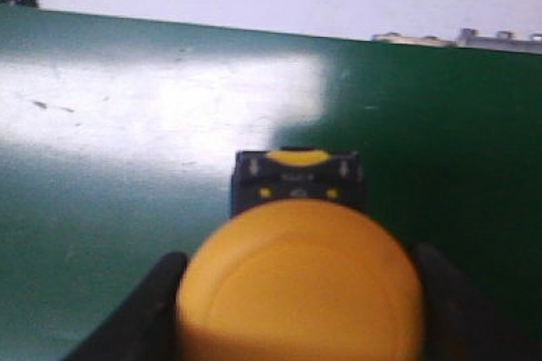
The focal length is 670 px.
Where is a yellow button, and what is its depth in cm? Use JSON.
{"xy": [298, 327], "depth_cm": 9.5}
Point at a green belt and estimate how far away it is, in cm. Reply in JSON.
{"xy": [68, 217], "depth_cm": 27.0}
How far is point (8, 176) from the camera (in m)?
0.27
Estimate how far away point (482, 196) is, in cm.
26.5
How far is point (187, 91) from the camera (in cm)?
27.0
